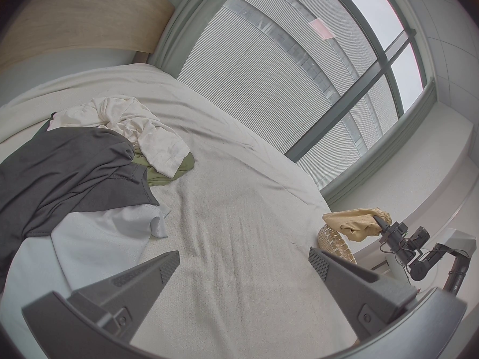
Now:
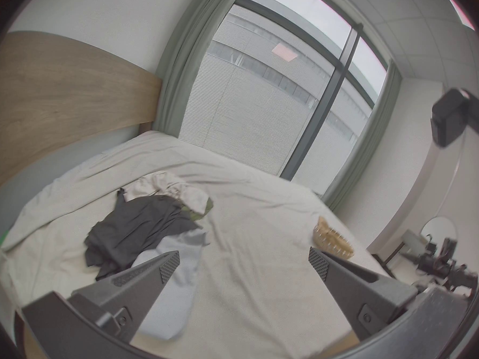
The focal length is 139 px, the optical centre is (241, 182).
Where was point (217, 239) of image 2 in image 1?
[183, 228]
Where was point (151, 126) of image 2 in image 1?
[147, 59]
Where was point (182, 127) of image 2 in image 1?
[183, 71]
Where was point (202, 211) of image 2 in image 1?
[171, 172]
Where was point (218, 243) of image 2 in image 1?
[183, 236]
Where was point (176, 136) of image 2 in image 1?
[175, 77]
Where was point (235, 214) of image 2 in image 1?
[225, 189]
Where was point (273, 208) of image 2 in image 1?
[278, 191]
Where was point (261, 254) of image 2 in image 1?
[254, 264]
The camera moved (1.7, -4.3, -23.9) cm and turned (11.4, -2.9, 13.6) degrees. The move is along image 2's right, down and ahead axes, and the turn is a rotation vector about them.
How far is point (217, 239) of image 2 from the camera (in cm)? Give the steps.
Same point in image 1: (183, 228)
Lens distortion: too large to triangulate
Depth ≈ 46.2 cm
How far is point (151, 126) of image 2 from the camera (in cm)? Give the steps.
Same point in image 1: (147, 59)
Lens distortion: too large to triangulate
Depth ≈ 112.5 cm
